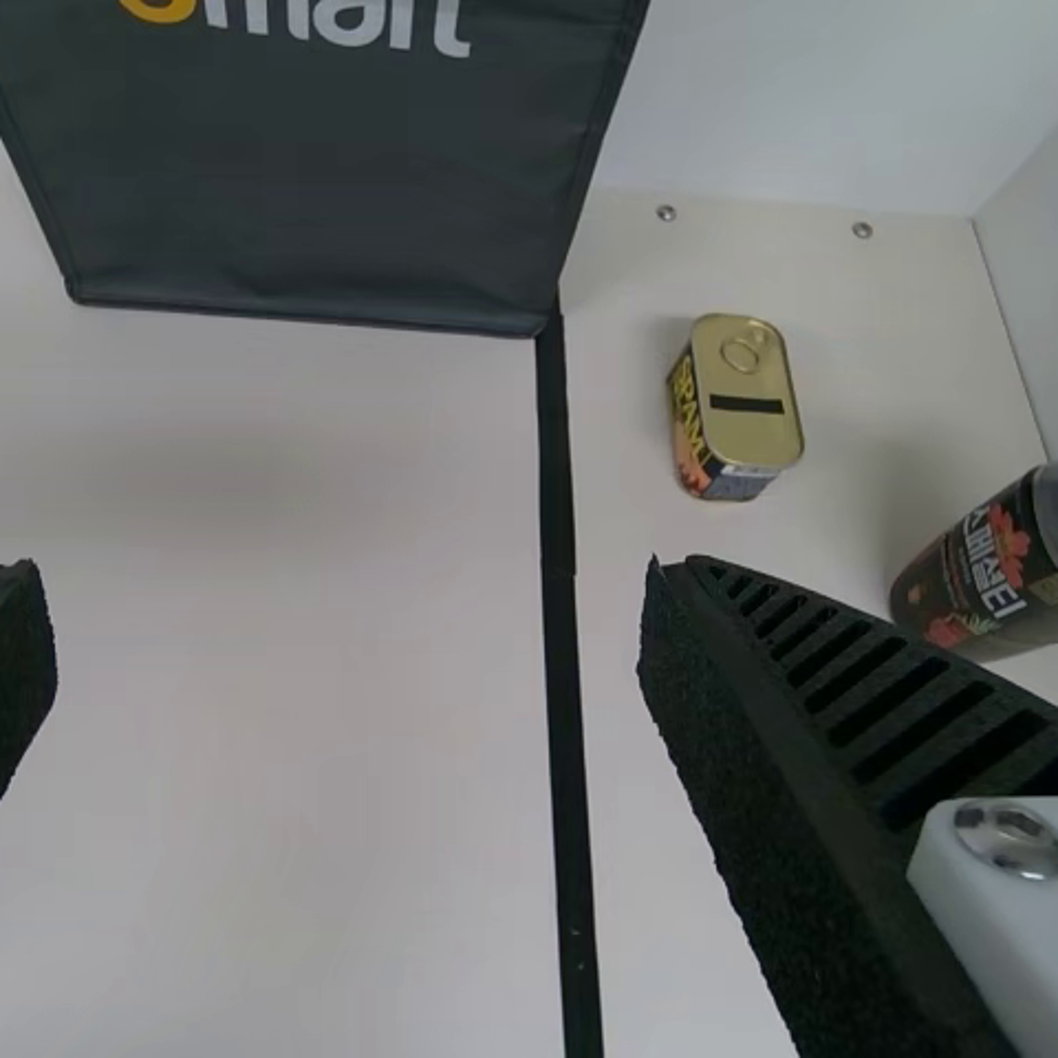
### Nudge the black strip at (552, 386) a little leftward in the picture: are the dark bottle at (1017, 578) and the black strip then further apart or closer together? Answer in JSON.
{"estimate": "further apart"}

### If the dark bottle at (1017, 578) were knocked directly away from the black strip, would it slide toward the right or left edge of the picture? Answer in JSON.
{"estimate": "right"}

